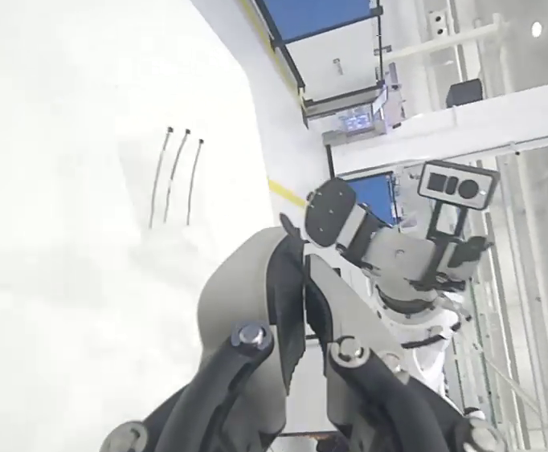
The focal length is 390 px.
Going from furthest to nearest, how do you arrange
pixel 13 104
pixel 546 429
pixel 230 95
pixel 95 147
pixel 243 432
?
pixel 546 429 → pixel 230 95 → pixel 95 147 → pixel 13 104 → pixel 243 432

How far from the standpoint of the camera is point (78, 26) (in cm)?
33.5

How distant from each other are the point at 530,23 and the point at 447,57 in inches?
33.03

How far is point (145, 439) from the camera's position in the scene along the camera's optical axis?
72 mm

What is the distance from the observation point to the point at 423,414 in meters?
0.069

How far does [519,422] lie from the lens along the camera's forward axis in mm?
4074

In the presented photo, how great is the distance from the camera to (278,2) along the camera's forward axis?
2659 mm

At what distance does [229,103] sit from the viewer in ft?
2.113

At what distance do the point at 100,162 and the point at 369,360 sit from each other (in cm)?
31.1

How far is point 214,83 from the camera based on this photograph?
59.6 cm

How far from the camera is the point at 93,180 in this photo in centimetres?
31.6

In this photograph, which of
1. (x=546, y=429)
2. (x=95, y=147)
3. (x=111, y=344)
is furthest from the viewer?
(x=546, y=429)

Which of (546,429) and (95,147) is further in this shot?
(546,429)

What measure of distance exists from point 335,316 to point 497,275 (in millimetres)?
5229

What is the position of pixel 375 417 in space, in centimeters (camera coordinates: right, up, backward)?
(2.2, -4.2, -7.5)

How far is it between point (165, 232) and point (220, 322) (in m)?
0.313

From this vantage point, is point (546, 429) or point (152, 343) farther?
point (546, 429)

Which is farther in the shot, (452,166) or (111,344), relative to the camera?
(452,166)

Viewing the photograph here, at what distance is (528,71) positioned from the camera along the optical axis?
387.4 cm

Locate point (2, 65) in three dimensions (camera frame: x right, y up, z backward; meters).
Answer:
(-0.178, 0.105, -0.260)

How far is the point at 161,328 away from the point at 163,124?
23.4 cm

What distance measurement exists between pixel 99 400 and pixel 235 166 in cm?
42.7

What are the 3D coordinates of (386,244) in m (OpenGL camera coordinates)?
(0.098, -0.017, -0.308)
